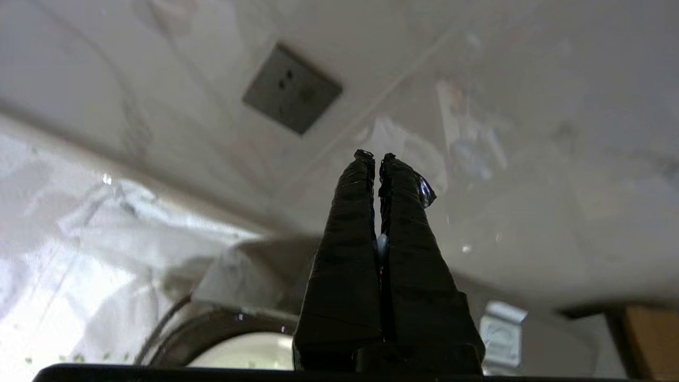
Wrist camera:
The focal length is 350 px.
Query: Quick one: depth of pixel column 124, row 227?
[A] 490 mm
[B] 238 mm
Result: [A]
Query: Distance of pixel column 196, row 229 from the lens?
[A] 541 mm
[B] 260 mm
Result: [A]
Query: Which lies at a shorter distance from the camera: pixel column 522, row 54 or pixel column 164, row 321?
[A] pixel column 522, row 54
[B] pixel column 164, row 321
Result: [A]
Query: I need to know which is nearer the camera, pixel column 273, row 42 or pixel column 130, row 196.
[A] pixel column 273, row 42
[B] pixel column 130, row 196
Result: [A]
Query: camera to pixel column 372, row 64 distance pls
[A] 187 mm
[B] 367 mm
[C] 723 mm
Result: [B]
